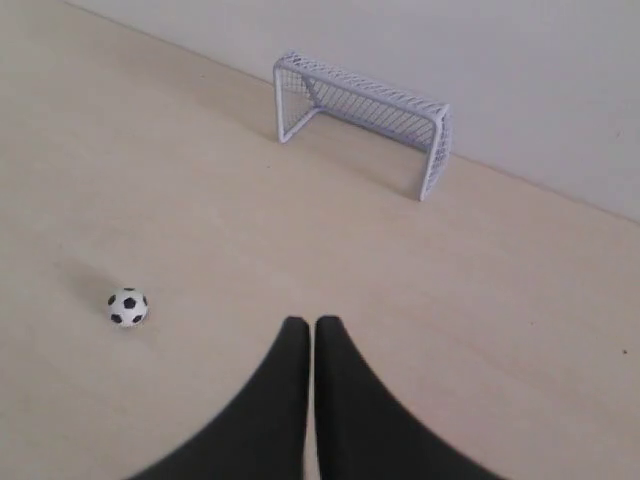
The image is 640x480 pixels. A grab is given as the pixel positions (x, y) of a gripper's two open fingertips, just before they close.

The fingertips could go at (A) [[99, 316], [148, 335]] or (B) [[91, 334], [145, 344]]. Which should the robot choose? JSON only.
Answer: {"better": "A", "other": "slips"}

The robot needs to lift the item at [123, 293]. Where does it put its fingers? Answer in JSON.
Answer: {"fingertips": [[102, 330], [159, 299]]}

